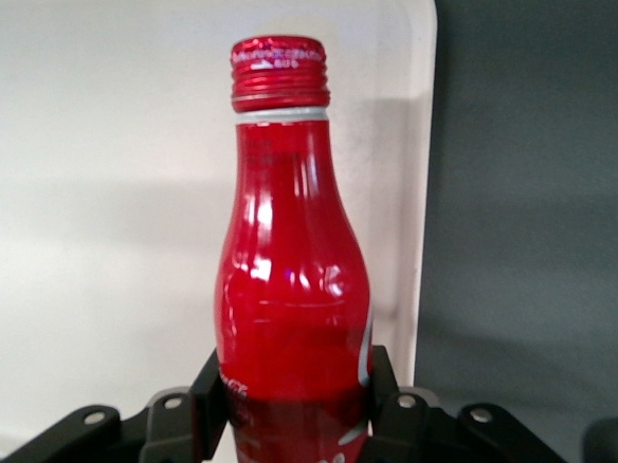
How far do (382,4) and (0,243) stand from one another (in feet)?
0.81

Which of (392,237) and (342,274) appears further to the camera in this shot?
(392,237)

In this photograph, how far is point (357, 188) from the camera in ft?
0.62

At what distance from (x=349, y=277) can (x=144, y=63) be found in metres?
0.17

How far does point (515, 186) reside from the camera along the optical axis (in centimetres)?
17.6

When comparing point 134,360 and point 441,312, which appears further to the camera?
point 134,360

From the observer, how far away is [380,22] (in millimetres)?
178

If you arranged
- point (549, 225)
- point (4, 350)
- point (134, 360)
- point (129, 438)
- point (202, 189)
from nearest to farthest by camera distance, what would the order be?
1. point (129, 438)
2. point (549, 225)
3. point (202, 189)
4. point (134, 360)
5. point (4, 350)

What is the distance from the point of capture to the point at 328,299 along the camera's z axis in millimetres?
106

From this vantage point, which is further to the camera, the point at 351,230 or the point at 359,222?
the point at 359,222

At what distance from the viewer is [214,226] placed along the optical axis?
0.686 ft

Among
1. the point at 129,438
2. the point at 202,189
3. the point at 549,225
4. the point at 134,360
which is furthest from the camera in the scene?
the point at 134,360

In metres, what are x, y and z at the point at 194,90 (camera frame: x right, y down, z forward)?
(-0.057, -0.070, 0.202)

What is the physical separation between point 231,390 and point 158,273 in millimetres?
117

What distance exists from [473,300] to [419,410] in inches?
3.81

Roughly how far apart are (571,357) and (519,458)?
4.74 inches

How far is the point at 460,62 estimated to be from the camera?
0.17 metres

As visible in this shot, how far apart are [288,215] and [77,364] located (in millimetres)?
202

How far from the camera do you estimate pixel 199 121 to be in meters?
0.20

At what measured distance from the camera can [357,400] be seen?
120 millimetres

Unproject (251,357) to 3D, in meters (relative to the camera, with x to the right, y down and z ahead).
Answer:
(-0.015, 0.034, 0.110)

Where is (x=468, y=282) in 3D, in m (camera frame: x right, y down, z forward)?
(0.073, 0.023, 0.185)

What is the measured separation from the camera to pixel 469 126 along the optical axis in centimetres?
17.8
